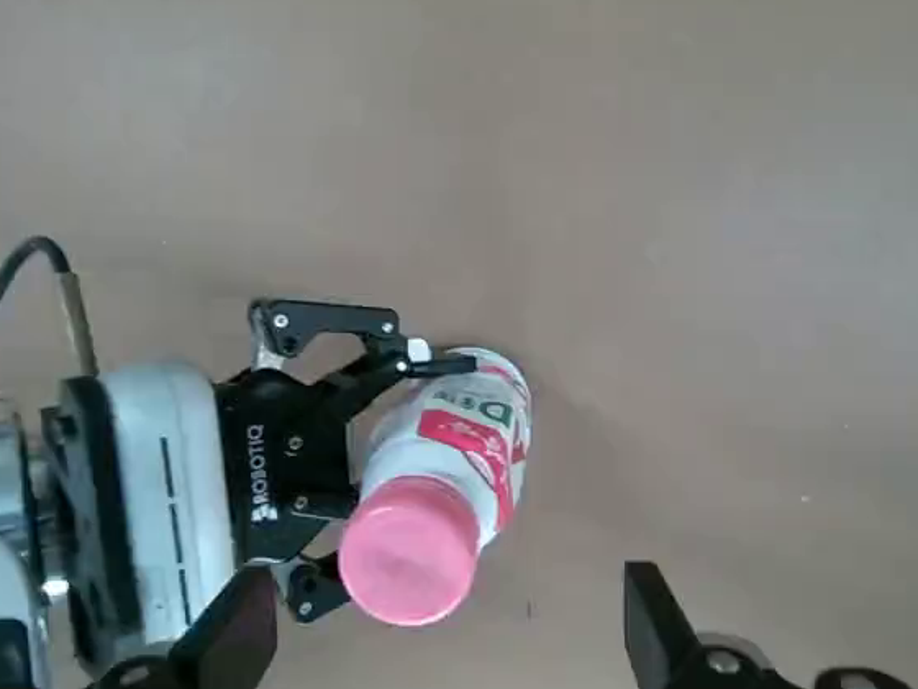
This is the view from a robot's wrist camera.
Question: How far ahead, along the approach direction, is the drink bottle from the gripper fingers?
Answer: 53 millimetres

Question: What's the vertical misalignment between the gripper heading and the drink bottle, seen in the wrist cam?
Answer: 11 millimetres up

